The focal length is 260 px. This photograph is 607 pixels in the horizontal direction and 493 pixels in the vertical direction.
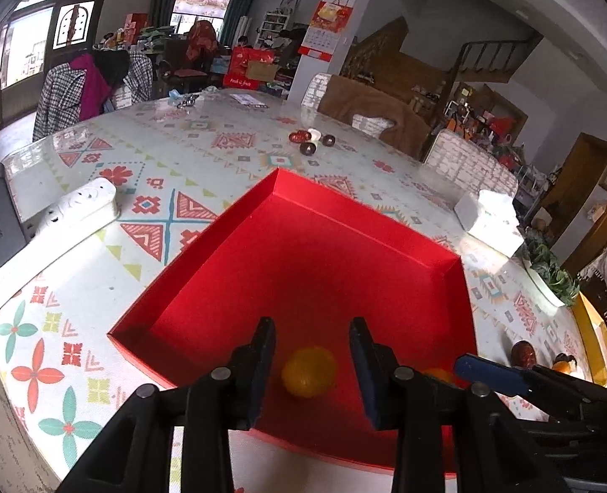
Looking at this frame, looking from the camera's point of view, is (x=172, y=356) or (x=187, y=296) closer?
(x=172, y=356)

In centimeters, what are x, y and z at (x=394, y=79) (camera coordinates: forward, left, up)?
(305.7, -130.9, 247.3)

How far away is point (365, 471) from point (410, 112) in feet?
3.209

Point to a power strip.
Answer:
(73, 208)

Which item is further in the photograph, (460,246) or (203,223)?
(460,246)

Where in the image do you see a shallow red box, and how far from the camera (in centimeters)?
(314, 241), 25.2 centimeters

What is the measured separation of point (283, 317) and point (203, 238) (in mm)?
82

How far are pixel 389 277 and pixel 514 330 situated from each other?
0.707 ft

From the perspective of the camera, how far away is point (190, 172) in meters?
0.288

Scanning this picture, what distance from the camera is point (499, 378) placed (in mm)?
116

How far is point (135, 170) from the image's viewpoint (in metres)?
0.262

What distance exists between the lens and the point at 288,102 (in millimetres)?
724

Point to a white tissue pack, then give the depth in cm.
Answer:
(488, 221), 37.4 cm

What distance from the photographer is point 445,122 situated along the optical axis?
2098 millimetres

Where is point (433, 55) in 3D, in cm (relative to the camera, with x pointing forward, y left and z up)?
(310.1, -216.4, 330.1)

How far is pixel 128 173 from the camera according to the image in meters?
0.255

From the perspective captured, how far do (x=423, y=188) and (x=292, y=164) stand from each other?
0.290 m

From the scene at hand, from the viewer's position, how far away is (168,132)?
36.0cm

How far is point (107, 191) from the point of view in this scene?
186mm

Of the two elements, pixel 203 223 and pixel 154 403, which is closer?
pixel 154 403
